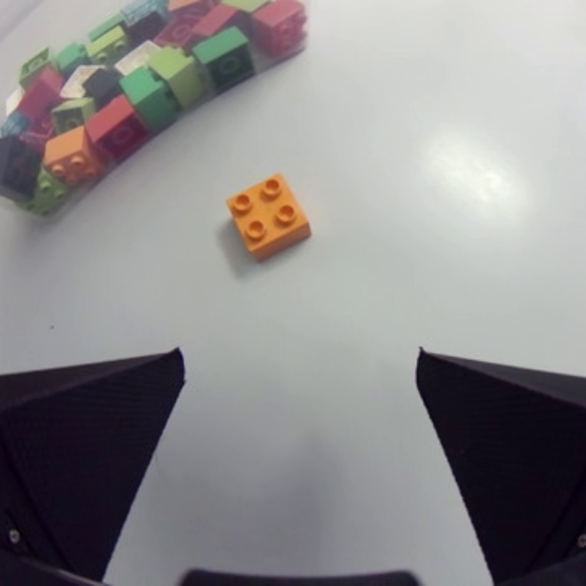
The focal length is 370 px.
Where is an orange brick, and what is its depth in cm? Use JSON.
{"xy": [272, 225], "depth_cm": 17.5}
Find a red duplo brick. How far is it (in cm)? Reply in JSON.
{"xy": [116, 131], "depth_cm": 19.2}
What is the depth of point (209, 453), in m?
0.167
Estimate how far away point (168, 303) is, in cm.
19.0
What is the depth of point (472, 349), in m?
0.167
